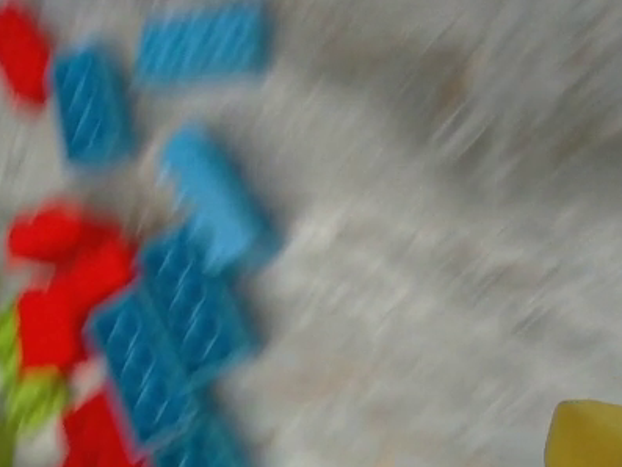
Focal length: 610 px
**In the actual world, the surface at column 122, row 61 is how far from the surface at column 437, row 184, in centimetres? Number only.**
18.1

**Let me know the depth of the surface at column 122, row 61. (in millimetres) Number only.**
319

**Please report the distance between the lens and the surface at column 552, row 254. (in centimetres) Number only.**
23.7

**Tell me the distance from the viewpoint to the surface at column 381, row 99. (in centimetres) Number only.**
26.8

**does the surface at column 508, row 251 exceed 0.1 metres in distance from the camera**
Yes

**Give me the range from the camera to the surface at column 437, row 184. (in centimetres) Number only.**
25.4

